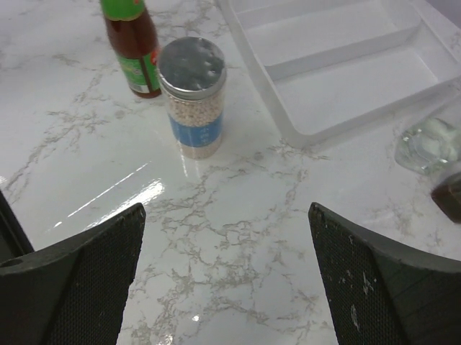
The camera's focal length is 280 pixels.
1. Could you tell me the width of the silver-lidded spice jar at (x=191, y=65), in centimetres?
Just about 5.1cm.
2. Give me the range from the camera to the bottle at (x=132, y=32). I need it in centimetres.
It's 28.3cm away.
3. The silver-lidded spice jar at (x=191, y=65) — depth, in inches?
9.1in.
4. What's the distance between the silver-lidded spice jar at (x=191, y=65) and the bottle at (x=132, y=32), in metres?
Best guess: 0.100m.
